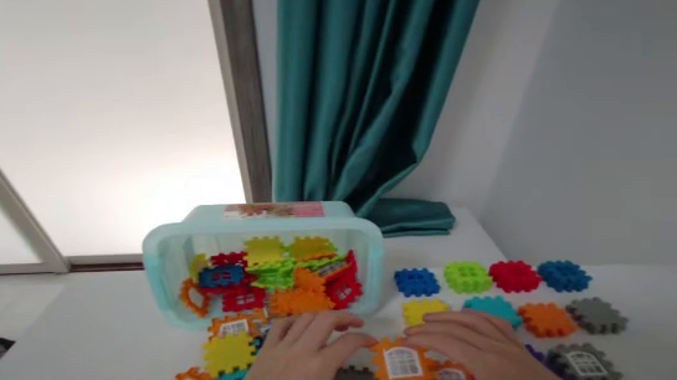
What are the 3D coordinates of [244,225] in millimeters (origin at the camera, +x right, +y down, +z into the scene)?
(-103, 54, 424)

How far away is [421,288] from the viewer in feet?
1.624

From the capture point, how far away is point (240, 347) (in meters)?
0.398

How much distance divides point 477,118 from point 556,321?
2.600ft

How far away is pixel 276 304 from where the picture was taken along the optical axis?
1.484ft

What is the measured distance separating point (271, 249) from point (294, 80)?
485mm

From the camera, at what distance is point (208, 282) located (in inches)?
18.38

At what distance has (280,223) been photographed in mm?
419

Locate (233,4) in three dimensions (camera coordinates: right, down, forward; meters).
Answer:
(-0.217, -0.506, 0.836)

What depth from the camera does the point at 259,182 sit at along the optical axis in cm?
112.0

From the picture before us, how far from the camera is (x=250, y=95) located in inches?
38.32

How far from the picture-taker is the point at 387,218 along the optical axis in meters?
1.112

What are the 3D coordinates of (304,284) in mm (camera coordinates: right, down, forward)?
(-44, 161, 484)

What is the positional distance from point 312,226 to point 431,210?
737mm

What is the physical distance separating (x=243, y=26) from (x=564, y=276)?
875mm

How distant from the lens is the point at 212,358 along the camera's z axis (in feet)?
1.253

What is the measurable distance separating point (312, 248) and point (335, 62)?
1.689 ft

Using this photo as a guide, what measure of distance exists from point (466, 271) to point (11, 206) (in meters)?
1.400
